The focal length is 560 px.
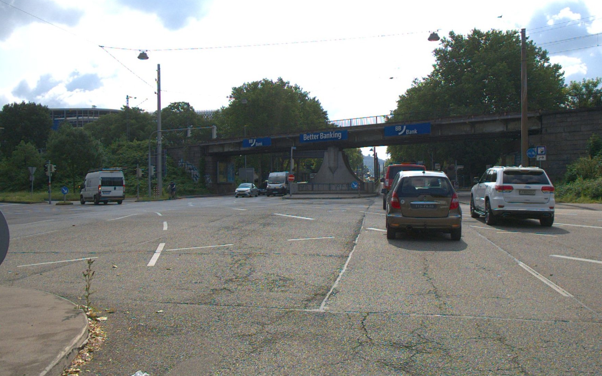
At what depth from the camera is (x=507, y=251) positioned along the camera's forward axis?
1212 centimetres

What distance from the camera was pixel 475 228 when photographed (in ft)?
54.7

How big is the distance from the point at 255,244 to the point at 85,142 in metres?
62.4

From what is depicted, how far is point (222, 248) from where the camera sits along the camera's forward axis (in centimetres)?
1270

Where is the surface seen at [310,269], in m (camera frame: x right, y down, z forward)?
(0.17, 1.36, 9.80)

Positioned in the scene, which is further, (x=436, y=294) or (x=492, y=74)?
(x=492, y=74)

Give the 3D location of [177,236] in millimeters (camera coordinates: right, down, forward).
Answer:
(-3251, 1228, 14738)

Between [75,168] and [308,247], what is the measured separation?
63919mm

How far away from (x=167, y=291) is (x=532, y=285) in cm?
550

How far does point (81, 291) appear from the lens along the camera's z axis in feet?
24.5

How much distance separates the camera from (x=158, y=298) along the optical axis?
7728 mm

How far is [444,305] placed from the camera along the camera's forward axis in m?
7.27

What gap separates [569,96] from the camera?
4214cm

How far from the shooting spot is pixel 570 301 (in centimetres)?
739

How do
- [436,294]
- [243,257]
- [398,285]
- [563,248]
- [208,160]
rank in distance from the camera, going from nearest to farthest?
[436,294] → [398,285] → [243,257] → [563,248] → [208,160]

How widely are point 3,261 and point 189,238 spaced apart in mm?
4370

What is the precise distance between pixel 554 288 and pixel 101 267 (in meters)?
7.68

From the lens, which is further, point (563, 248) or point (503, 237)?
point (503, 237)

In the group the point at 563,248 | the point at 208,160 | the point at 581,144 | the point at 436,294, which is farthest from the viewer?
the point at 208,160

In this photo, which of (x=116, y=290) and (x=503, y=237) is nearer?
(x=116, y=290)

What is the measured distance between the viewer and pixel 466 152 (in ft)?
254

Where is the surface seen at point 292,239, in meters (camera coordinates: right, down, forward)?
(-0.23, 1.24, 14.01)

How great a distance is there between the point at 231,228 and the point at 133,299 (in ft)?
29.5
